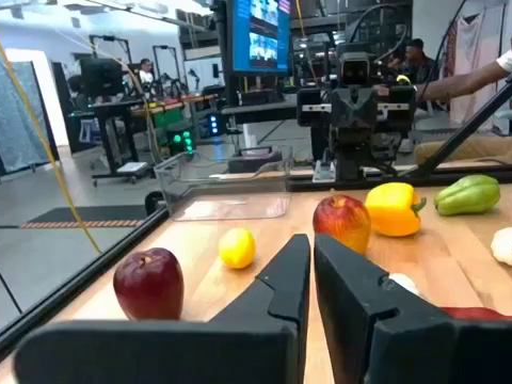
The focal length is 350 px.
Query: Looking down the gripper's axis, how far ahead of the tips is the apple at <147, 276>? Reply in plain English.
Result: Still 19.9 cm.
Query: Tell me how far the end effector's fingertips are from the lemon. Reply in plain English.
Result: Close to 36.5 cm.
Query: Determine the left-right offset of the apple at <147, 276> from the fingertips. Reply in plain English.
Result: Approximately 14.3 cm left.
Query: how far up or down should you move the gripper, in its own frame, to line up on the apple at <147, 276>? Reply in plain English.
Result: Target offset 13.8 cm down.
